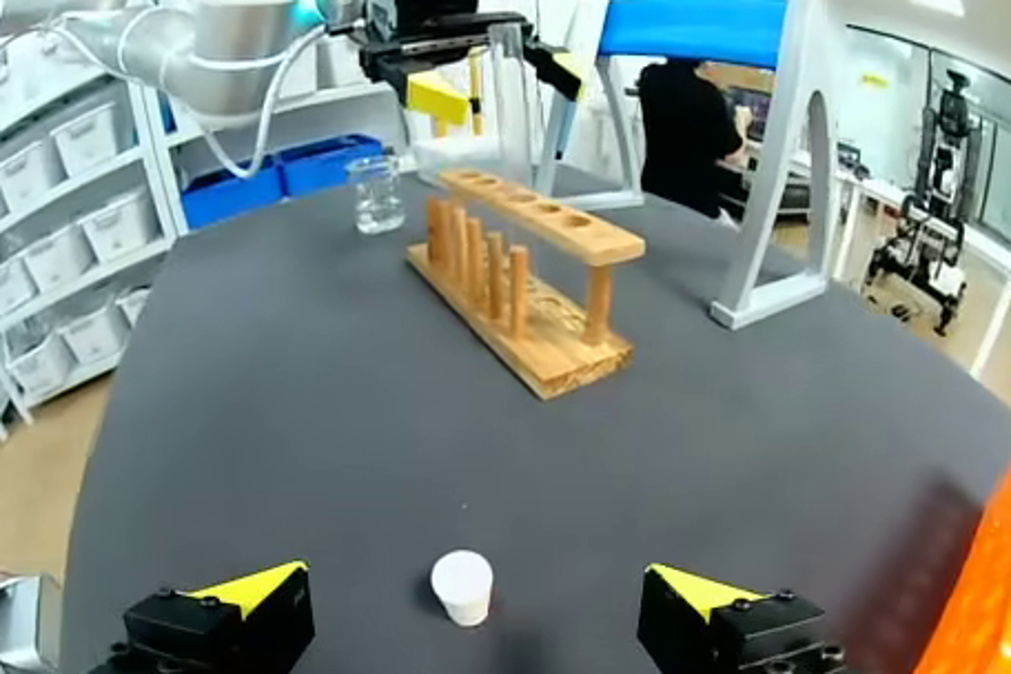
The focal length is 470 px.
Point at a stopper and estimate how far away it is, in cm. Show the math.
Location: (464, 588)
Edge pixels: (433, 589), (491, 589)
Size in pixels = 491 - 433 = 58 px
Real size ≈ 2.0 cm
Depth = focal length * real size / size in pixels = 470 * 2.0 / 58 = 16.2 cm
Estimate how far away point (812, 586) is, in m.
0.156
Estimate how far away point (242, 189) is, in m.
1.498
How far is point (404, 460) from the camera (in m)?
0.237
